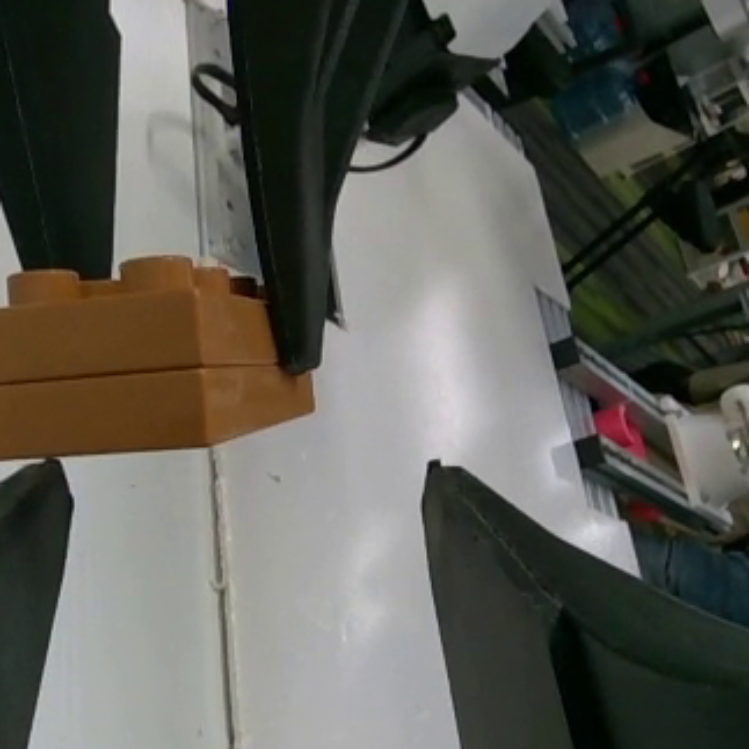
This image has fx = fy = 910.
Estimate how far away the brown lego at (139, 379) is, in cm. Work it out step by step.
Physical size ≈ 2.4 cm
Opposite edges: (131, 262), (144, 449)
Size in pixels = sqrt((144 - 131)^2 + (449 - 262)^2) = 187 px
Distance from the camera = focal length * physical size / size in pixels = 910 * 2.4 / 187 = 11.7 cm
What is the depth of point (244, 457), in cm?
46.6
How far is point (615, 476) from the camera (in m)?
0.881
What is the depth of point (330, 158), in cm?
15.6
